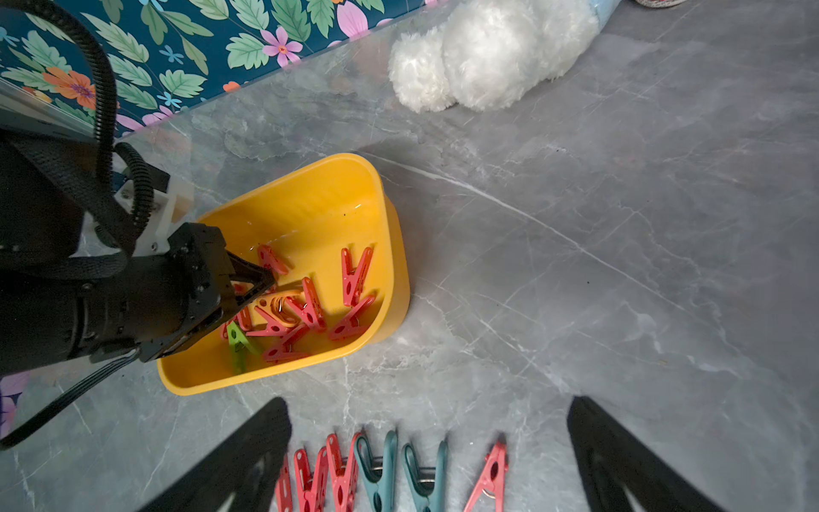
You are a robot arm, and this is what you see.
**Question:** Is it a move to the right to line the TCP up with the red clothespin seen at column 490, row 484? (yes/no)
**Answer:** yes

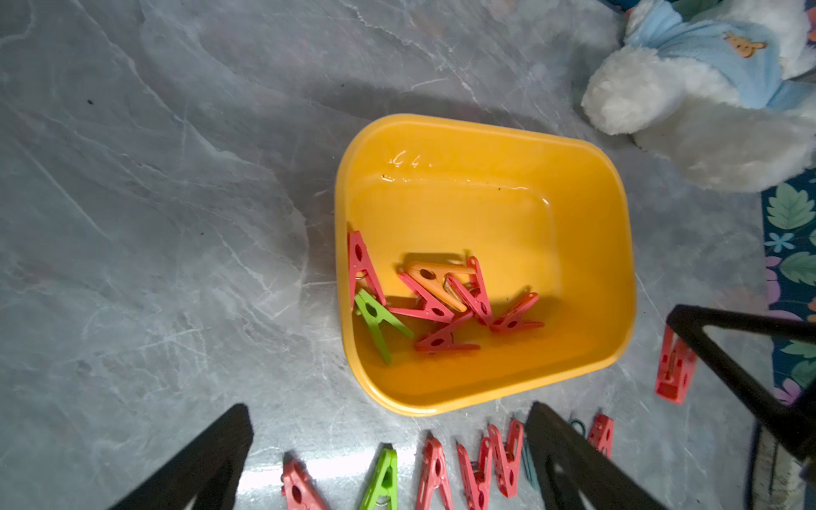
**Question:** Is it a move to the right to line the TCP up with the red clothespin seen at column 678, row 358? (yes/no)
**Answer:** yes

